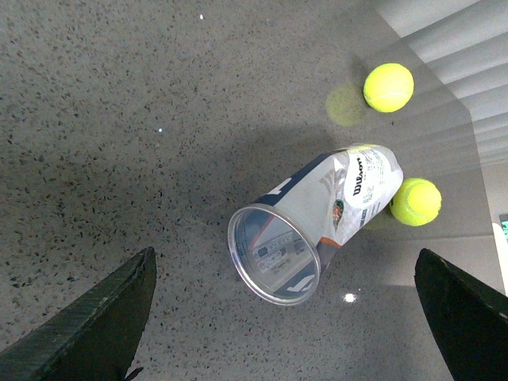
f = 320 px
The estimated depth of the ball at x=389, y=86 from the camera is 43 cm.
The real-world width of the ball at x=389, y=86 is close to 6 cm.
